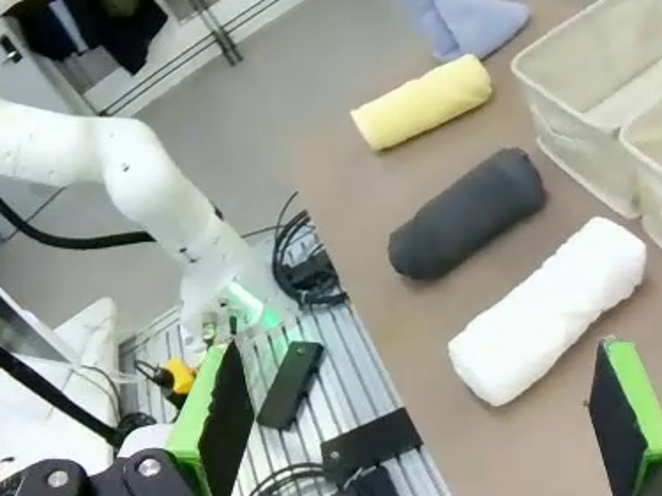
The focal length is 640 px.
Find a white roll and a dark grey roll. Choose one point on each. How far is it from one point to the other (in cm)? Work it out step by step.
White roll: pixel (505, 350), depth ~ 58.7 cm
Dark grey roll: pixel (498, 195), depth ~ 75.8 cm
Difference across the image ~ 14.4 cm
Depth difference = 75.8 - 58.7 = 17.1 cm
Total distance = sqrt(difference across the image**2 + depth difference**2) = sqrt(14.4**2 + 17.1**2) = 22.4 cm
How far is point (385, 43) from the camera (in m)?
3.27
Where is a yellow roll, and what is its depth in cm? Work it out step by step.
Pixel: (454, 89)
Opposite edges: (361, 135), (486, 72)
Span in the image = sqrt((486 - 361)**2 + (135 - 72)**2) = 140 px
True span ~ 21.3 cm
Depth = focal length * true span / span in the image = 640 * 21.3 / 140 = 97.4 cm
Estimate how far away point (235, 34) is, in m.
4.16
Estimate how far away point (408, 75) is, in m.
1.18
